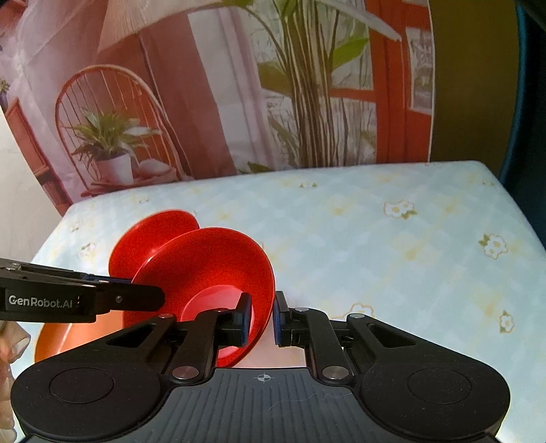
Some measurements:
how much further is point <260, 138> than point <397, 40> from the cam -> Around 0.200 m, I think.
how much further is point <186, 171> than the resting red bowl @ <150, 231> from the cam -> Around 0.255 m, I think.
how much further is the table @ <375, 231> than point <235, 238> from the cam -> Around 0.103 m, I think.
